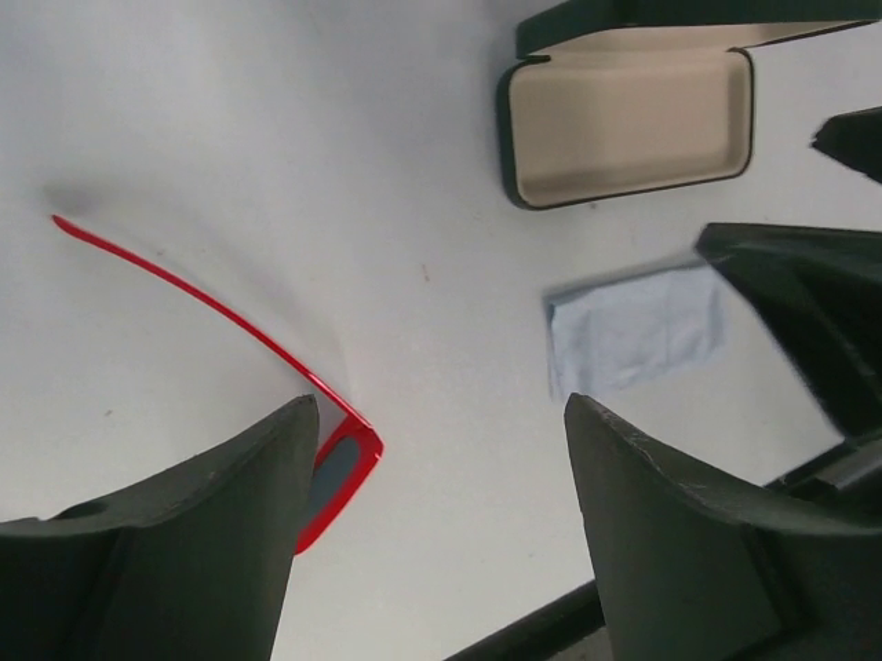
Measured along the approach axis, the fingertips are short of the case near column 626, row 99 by 20.1 centimeters.
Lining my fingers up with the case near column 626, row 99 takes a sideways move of 10.1 centimeters to the right.
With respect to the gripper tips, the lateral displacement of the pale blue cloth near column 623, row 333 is 11.0 centimeters to the right.
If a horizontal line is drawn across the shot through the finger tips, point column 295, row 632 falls below it.
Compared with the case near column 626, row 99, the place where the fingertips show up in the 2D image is lower.
